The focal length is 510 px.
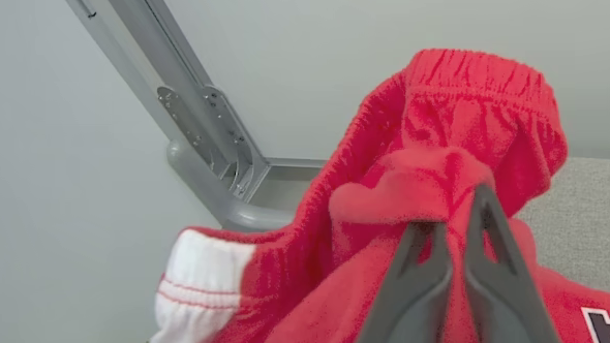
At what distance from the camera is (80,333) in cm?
60.0

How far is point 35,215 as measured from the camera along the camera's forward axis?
1.855 feet

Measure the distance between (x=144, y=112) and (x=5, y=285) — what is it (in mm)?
252

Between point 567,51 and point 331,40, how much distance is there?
30.7 centimetres

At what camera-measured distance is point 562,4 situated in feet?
1.686

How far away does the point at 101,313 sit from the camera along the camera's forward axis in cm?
62.5

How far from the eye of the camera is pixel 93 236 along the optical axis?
2.043ft

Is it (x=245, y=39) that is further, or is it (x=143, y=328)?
(x=245, y=39)

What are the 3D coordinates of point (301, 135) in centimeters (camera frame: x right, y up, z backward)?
(-0.3, 5.8, -85.3)

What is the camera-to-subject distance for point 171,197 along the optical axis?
732 mm

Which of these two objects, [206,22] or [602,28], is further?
[206,22]

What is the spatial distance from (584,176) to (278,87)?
521 mm

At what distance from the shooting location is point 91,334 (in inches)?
24.13

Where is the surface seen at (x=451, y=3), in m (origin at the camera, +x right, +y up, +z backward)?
(0.170, 0.200, -0.575)

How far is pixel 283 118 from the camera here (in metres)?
0.835

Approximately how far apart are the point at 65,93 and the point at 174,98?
0.548ft
